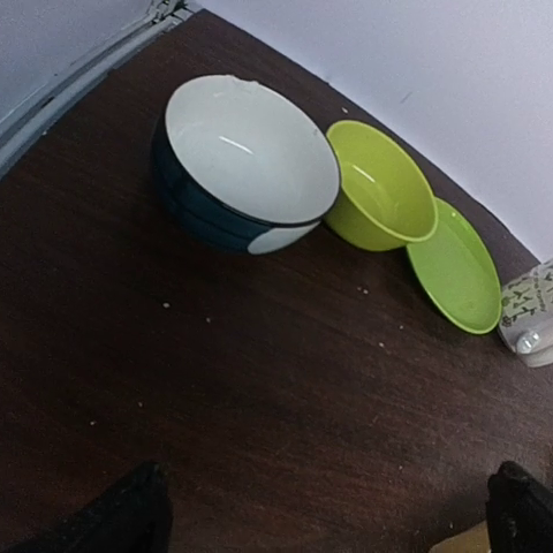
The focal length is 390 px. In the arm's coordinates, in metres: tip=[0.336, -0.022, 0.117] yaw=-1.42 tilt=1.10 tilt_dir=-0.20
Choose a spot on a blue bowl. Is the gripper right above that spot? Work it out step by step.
Blue bowl: pixel (244, 169)
Going straight down, the gripper lands at: (206, 489)
Offset right in the picture: about -0.015 m, after correcting for the viewing angle (in raw pixels, the point is right of the landing spot)
Offset up in the picture: about 0.192 m
Picture right, in the arm's axes = (cos(yaw), sin(yaw)) = (cos(-1.42), sin(-1.42)) = (0.150, -0.989)
Picture up, in the arm's axes = (-sin(yaw), cos(yaw)) = (0.989, 0.150)
Move = offset right * picture right + offset up * picture up = -0.015 * (0.150, -0.989) + 0.192 * (0.989, 0.150) = (0.188, 0.044) m
Target = tip + move = (0.336, -0.022) + (0.188, 0.044) = (0.524, 0.022) m
Distance to move = sqrt(0.188^2 + 0.044^2) = 0.193 m
Lined up (within 0.02 m)? 0.193 >= 0.02, so no
